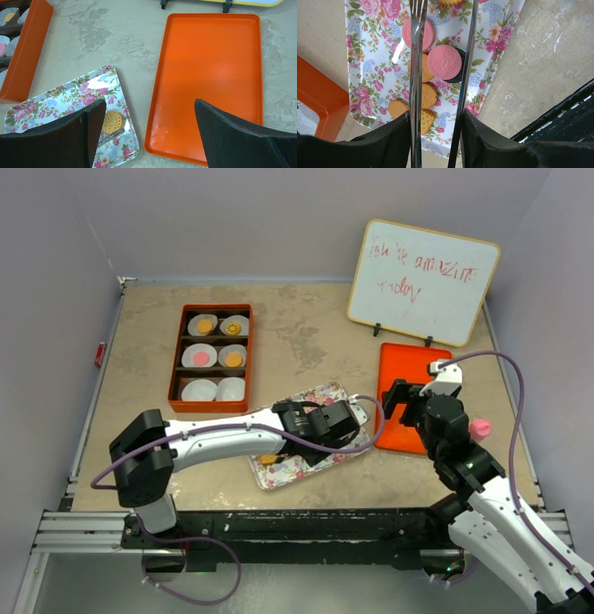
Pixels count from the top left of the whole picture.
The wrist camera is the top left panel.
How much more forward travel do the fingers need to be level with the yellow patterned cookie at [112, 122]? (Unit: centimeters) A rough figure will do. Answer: 5 cm or so.
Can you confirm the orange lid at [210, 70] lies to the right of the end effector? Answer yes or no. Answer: Yes
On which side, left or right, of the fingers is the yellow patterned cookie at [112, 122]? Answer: Pretty sure it's left.
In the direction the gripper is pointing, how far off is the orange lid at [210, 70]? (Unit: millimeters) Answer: Close to 144 mm.
